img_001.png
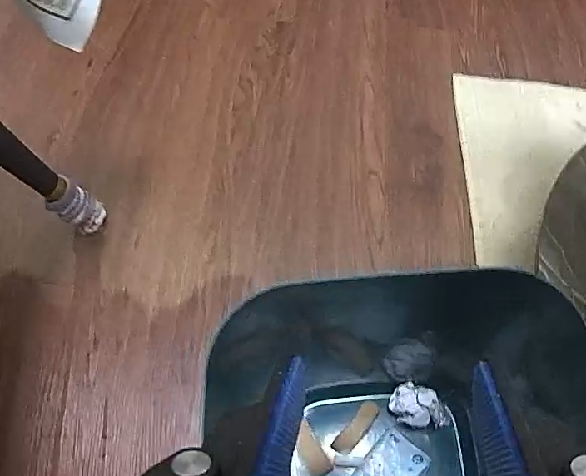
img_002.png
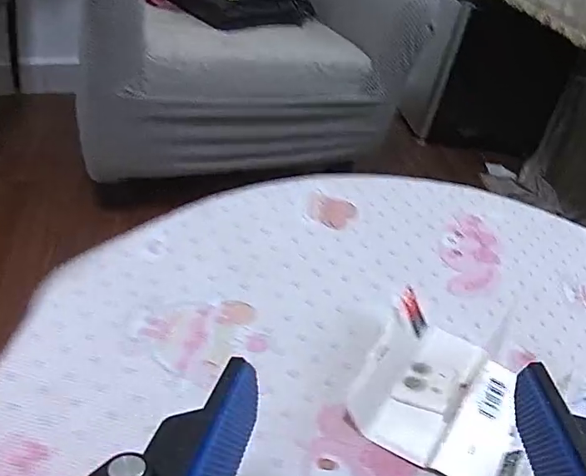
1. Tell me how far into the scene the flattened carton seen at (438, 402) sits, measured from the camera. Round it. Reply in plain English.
It's roughly 8 inches from the lens.
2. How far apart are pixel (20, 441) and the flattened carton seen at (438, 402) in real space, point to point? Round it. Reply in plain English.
Around 7 inches.
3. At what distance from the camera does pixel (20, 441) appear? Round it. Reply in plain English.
Pixel (20, 441) sits about 6 inches away.
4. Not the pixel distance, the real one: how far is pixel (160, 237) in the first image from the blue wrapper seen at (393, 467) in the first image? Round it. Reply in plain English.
That's roughly 15 inches.
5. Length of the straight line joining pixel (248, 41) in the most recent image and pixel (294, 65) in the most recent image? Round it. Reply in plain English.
About 5 inches.
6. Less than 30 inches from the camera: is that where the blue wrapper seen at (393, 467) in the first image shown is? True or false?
true
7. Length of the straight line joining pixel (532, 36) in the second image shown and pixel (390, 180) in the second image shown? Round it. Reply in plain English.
I'd say 52 inches.
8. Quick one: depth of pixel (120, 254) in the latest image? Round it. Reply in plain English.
10 inches or so.
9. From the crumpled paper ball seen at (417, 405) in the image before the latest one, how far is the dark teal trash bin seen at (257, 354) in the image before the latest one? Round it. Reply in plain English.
Around 9 inches, point to point.
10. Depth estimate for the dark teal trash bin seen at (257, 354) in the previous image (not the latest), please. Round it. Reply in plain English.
Estimated at 13 inches.
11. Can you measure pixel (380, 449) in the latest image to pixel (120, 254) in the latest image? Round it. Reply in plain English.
roughly 6 inches
